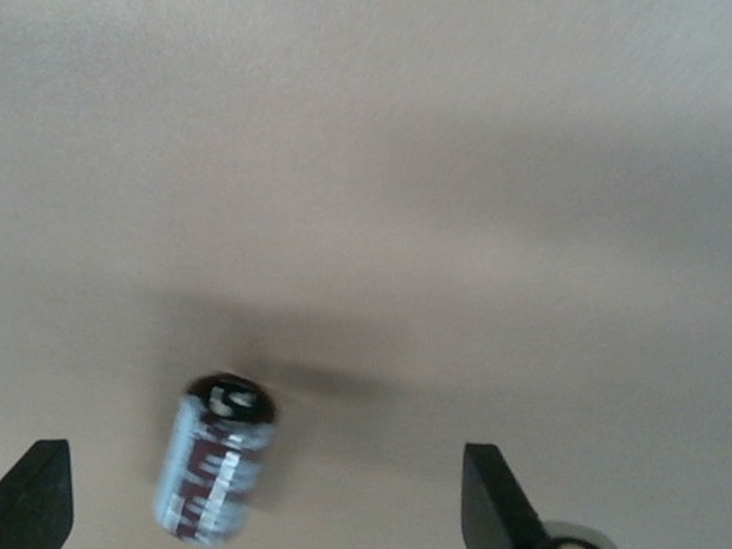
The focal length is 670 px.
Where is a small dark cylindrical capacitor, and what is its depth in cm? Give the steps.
Pixel: (216, 462)
Opposite edges: (185, 541), (240, 377)
Apparent size = sqrt((240 - 185)^2 + (541 - 377)^2) = 173 px
True size ≈ 5.4 cm
Distance = focal length * true size / apparent size = 670 * 5.4 / 173 = 20.9 cm
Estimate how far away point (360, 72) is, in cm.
19.3
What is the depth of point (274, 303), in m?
0.217
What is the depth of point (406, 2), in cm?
18.6
